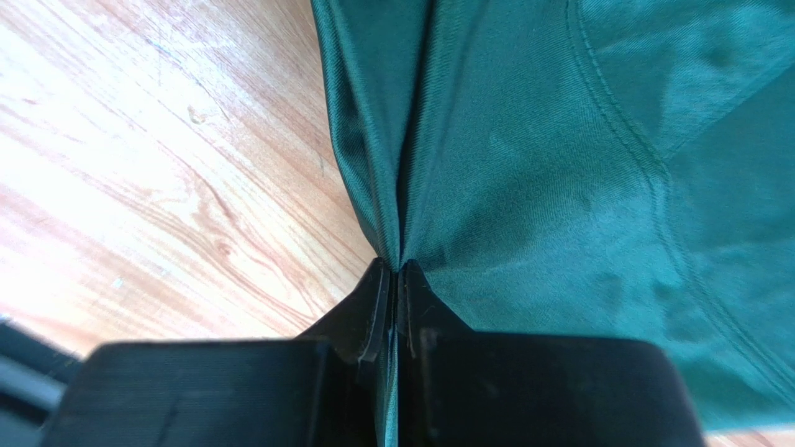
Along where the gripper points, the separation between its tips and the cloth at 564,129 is 0.039 metres.
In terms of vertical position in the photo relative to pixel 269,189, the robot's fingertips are further down.
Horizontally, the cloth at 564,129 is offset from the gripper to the right.
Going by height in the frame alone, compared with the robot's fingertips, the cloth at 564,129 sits higher.
